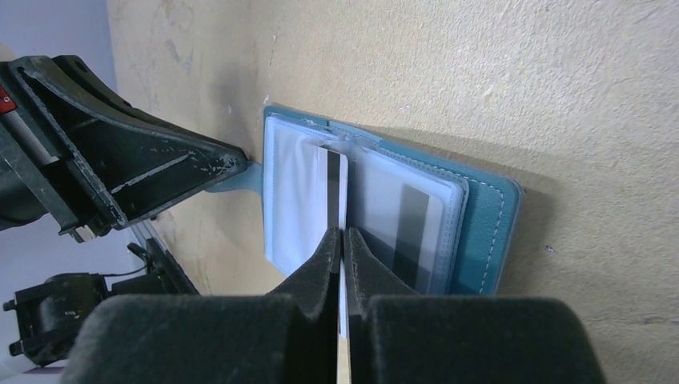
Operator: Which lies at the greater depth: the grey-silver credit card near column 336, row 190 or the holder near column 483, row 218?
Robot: The grey-silver credit card.
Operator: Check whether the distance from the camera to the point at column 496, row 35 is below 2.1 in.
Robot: No.
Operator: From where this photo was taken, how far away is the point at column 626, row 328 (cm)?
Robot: Around 9.4 cm.
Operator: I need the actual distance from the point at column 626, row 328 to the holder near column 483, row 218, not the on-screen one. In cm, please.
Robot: Around 4.7 cm.
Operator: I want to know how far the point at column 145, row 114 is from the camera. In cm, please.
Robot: Around 22.1 cm.
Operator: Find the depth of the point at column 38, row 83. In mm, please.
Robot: Around 176 mm.
